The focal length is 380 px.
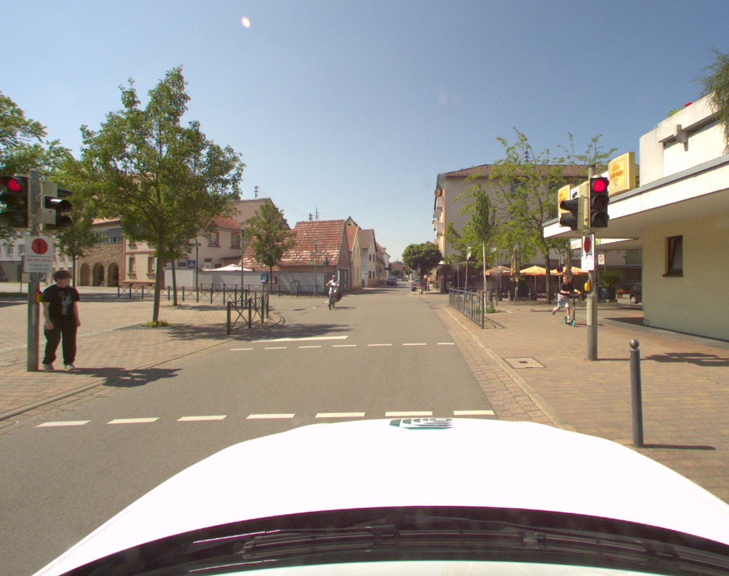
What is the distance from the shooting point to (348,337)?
32.1ft

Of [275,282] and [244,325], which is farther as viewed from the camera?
[275,282]

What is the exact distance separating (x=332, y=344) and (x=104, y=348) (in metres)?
4.96

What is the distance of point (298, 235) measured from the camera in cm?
4249

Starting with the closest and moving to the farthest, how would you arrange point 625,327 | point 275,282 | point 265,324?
point 625,327 → point 265,324 → point 275,282

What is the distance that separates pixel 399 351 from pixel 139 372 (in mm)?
4457

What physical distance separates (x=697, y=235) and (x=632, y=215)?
170cm

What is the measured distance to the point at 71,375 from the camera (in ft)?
22.9

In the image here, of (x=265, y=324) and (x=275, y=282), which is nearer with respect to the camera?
(x=265, y=324)

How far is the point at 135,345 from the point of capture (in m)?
9.59

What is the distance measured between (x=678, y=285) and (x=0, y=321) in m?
20.7

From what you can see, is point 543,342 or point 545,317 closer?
point 543,342

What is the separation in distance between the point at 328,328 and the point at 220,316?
6844 millimetres

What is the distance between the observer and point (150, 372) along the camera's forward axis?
7.09 metres

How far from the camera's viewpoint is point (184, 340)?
10.3m

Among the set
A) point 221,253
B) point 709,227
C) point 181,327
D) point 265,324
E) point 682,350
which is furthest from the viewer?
point 221,253

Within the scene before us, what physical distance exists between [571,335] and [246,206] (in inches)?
1916

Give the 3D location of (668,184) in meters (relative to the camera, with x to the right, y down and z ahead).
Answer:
(5.46, -1.83, 6.17)

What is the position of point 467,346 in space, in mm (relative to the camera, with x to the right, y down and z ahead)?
(2147, 1197, 7803)

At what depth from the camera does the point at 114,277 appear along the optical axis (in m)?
49.8

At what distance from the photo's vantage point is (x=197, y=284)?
39.6 metres

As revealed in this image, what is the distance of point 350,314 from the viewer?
1686 cm

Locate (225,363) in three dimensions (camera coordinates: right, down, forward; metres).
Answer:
(-2.43, 1.33, 7.37)
